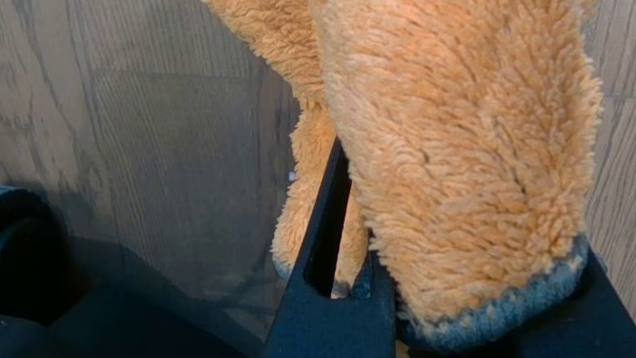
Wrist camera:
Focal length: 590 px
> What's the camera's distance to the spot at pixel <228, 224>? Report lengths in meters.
0.494
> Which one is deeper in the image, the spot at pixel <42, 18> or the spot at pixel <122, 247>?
spot at pixel <122, 247>
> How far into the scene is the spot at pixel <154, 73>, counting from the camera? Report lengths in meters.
0.438
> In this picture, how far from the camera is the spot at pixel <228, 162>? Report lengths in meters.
0.466
